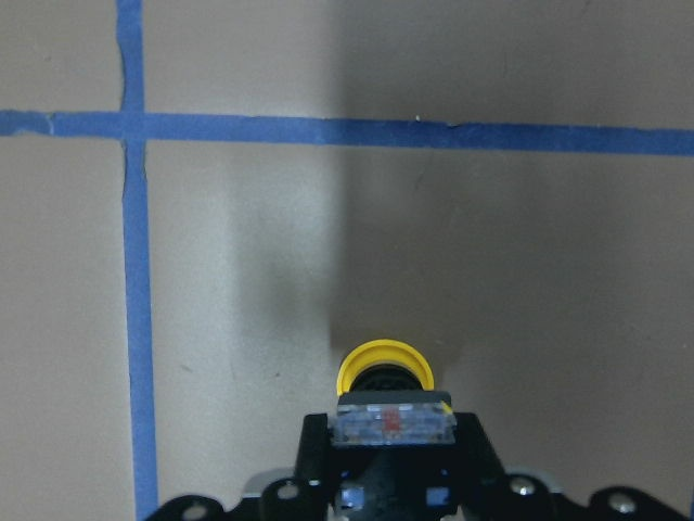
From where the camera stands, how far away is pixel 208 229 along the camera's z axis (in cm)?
20.2

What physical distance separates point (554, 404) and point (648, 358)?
0.044 m

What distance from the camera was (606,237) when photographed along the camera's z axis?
8.00 inches

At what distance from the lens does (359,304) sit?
207 millimetres

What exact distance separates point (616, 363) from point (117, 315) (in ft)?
0.687

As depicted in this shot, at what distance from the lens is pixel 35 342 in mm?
209

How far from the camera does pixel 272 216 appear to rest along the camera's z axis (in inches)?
7.94

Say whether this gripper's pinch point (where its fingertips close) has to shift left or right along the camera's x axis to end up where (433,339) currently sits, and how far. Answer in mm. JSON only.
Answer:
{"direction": "right", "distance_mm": 22}

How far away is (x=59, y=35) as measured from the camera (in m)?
0.190

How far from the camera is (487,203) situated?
0.201 metres

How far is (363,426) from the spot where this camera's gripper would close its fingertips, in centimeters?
1.9

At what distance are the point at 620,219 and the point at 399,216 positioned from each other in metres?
0.089

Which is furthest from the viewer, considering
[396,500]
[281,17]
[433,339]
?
[433,339]

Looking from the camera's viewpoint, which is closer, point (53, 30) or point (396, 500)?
point (396, 500)

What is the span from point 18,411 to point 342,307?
0.478 feet

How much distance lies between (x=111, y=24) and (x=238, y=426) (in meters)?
0.168

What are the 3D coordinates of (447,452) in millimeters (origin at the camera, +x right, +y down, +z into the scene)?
(27, 52, 138)

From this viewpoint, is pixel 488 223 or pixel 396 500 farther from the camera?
pixel 488 223

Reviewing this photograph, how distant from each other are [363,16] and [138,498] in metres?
0.222

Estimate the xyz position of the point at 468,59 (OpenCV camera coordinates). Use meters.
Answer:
(0.045, -0.078, 0.192)

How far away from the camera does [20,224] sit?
0.202 meters

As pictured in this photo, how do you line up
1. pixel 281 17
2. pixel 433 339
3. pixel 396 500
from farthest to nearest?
pixel 433 339, pixel 281 17, pixel 396 500

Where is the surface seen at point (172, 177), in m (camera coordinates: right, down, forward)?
(-0.070, -0.034, 0.199)

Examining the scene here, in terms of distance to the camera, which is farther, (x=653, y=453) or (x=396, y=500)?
(x=653, y=453)

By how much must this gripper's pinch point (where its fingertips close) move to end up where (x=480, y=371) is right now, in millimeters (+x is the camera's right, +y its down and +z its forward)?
(43, -11, 52)

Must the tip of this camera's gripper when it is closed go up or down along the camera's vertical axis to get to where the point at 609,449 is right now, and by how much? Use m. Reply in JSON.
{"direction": "down", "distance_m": 0.024}

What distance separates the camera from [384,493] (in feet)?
0.453
